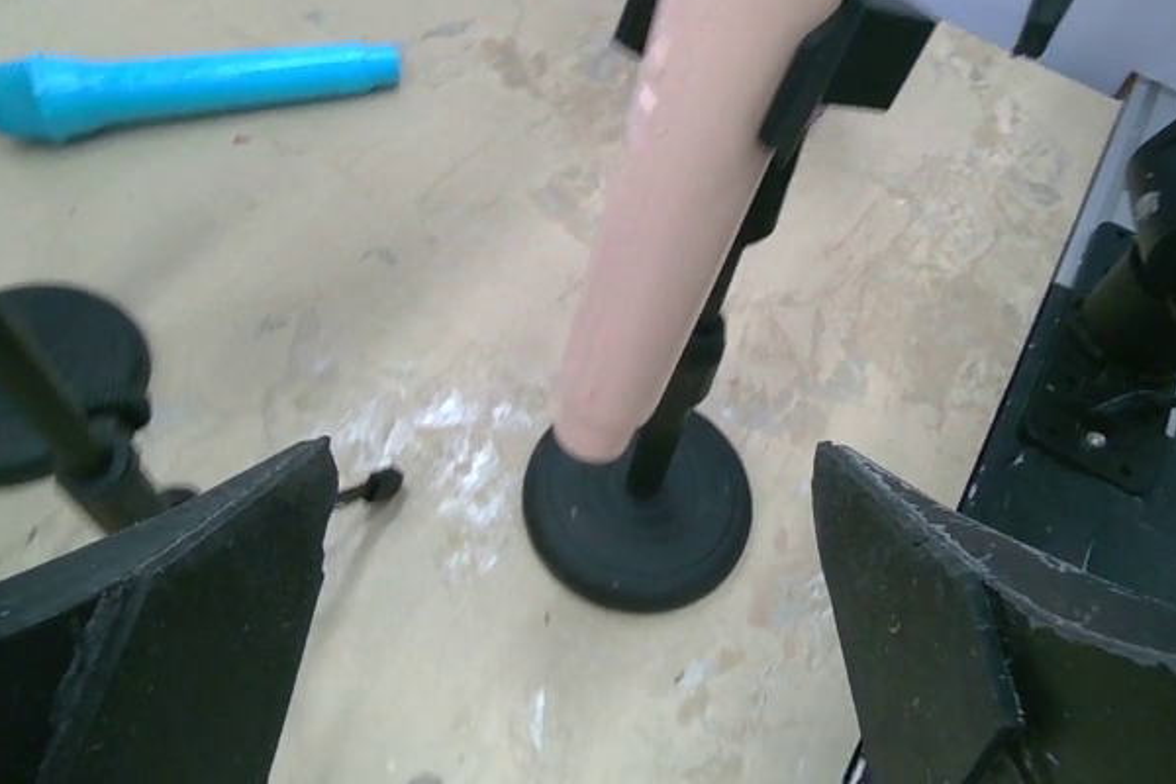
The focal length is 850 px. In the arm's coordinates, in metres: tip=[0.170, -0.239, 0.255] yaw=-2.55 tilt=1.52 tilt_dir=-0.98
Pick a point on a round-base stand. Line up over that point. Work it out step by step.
Round-base stand: pixel (643, 553)
Spot straight below the gripper: (532, 758)
Offset right in the image ~ 0.044 m
Offset up in the image ~ 0.082 m
Image right, in the arm's axes = (cos(yaw), sin(yaw)) = (cos(-2.55), sin(-2.55)) = (-0.830, -0.558)
Image up, in the arm's axes = (-sin(yaw), cos(yaw)) = (0.558, -0.830)
Move = offset right * image right + offset up * image up = 0.044 * (-0.830, -0.558) + 0.082 * (0.558, -0.830) = (0.009, -0.093) m
New position = tip + move = (0.170, -0.239) + (0.009, -0.093) = (0.179, -0.332) m
Distance to move = sqrt(0.009**2 + (-0.093)**2) = 0.093 m
Already lined up (within 0.02 m)? 0.093 >= 0.02, so no
